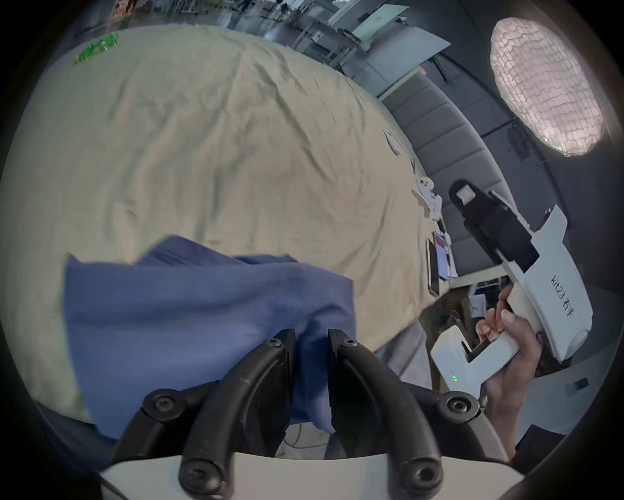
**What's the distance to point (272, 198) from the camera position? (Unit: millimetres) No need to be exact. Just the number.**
217

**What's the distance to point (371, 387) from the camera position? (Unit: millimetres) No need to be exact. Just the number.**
54

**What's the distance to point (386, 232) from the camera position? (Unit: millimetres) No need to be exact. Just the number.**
350

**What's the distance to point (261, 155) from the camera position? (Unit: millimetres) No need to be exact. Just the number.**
225

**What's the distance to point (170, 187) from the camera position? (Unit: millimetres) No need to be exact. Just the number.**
146

